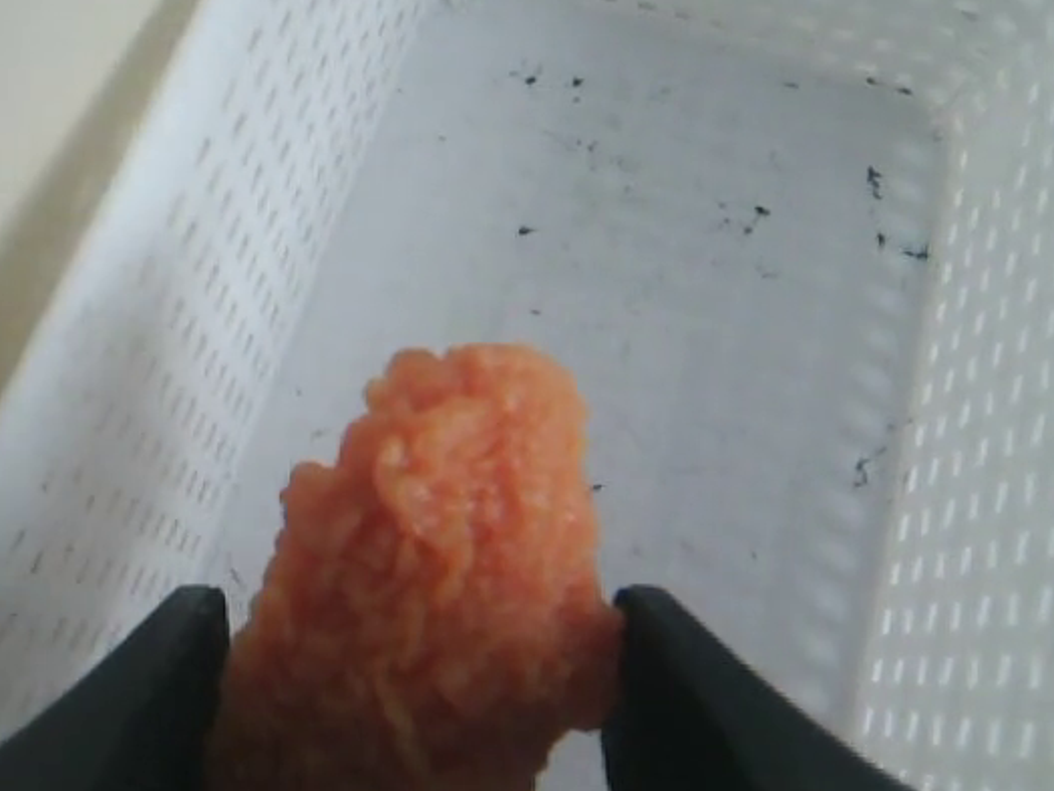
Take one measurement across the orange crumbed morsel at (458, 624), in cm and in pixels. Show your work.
Real span ≈ 3.9 cm
Opposite edges: (246, 624), (618, 624)
Apparent span = 618 - 246 = 372 px
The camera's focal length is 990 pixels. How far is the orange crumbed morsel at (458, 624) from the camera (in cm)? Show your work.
Depth = focal length · real span / apparent span = 990 · 3.9 / 372 = 10.4 cm
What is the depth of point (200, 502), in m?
0.187
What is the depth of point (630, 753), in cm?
10.7
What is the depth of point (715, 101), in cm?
22.8
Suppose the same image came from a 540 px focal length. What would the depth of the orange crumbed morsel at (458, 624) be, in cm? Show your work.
Depth = focal length · real span / apparent span = 540 · 3.9 / 372 = 5.7 cm
